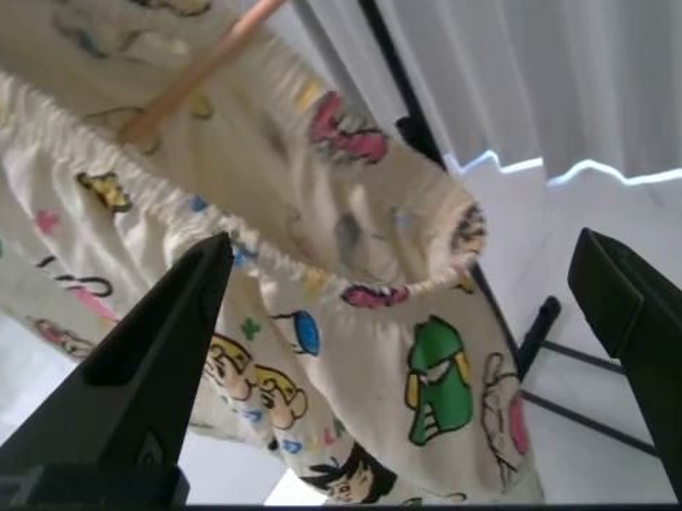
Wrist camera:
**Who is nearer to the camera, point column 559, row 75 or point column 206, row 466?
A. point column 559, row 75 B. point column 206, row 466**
A. point column 559, row 75

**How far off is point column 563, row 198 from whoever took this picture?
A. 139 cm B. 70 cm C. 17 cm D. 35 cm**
A. 139 cm

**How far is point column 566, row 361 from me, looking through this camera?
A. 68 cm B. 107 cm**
B. 107 cm

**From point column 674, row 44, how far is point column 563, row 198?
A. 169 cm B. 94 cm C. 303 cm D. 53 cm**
D. 53 cm

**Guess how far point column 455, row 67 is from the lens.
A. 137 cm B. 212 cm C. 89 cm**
A. 137 cm

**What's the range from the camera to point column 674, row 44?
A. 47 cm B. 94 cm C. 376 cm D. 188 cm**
B. 94 cm

